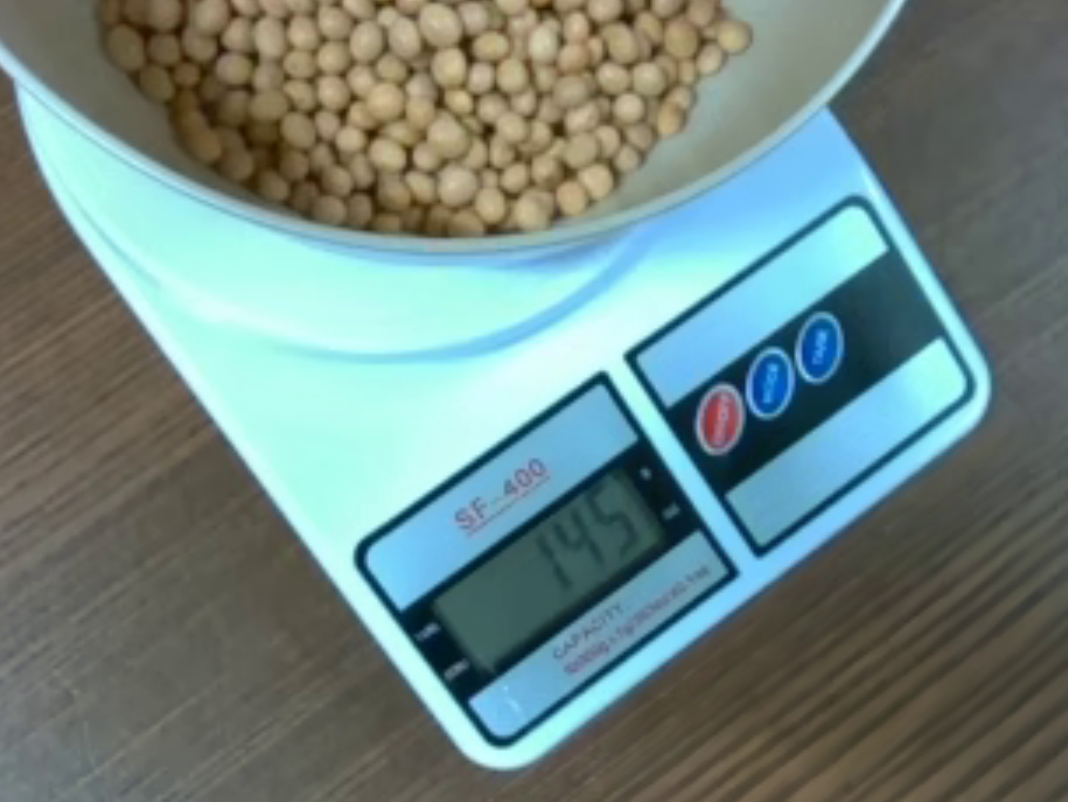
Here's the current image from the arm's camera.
> Determine whether the display is wider than 9.3 millimetres. Write 1 for yes and 0 for no.
1
> How far is the white scale at pixel (667,393) located from the display at pixel (597,537), in millimetres? Roughly is fine.
~35 millimetres
> Tell me the actual length of the display. I need it in millimetres. Roughly is fine.
~51 millimetres
> How far off is the white scale from whoever took this picture, in millimetres? Roughly is fine.
~253 millimetres
